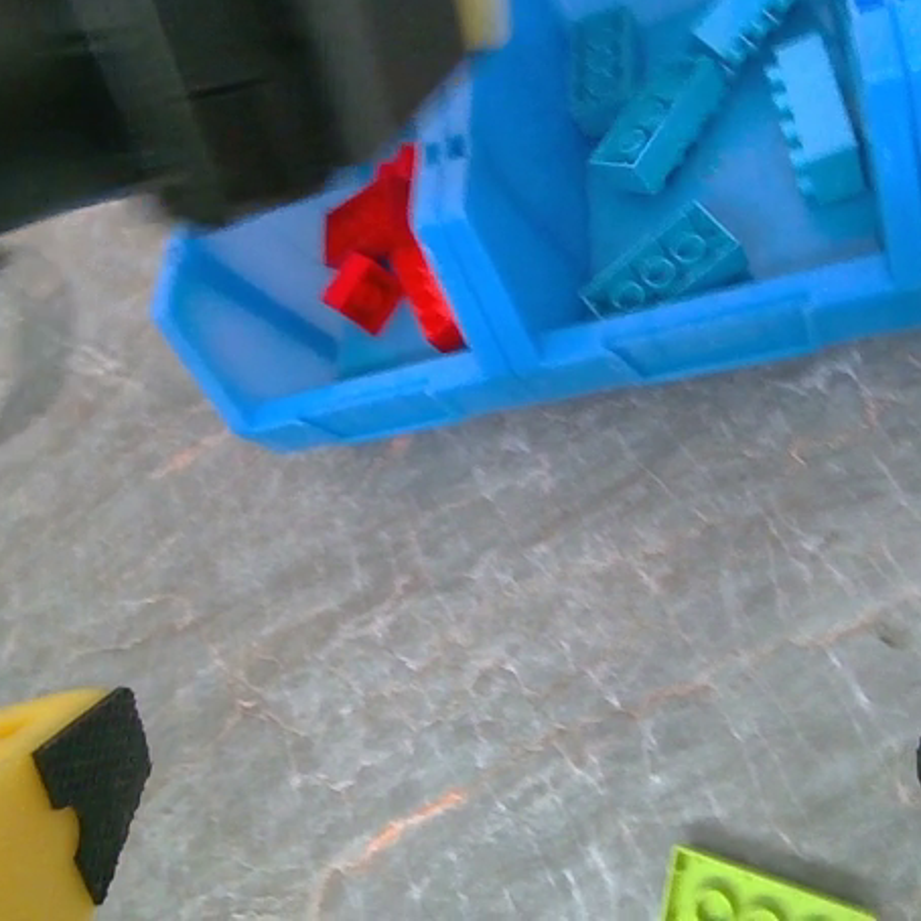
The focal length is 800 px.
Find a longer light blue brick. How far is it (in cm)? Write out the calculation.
Location: (814, 120)
Opposite edges: (791, 44), (839, 199)
Apparent size = √((839 − 791)² + (199 − 44)²) = 162 px
True size ≈ 6.9 cm
Depth = focal length × true size ÷ apparent size = 800 × 6.9 ÷ 162 = 34.1 cm
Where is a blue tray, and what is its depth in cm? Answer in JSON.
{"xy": [516, 222], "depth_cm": 31.4}
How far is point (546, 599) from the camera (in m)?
0.334
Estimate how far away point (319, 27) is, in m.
0.144
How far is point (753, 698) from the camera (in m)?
0.283
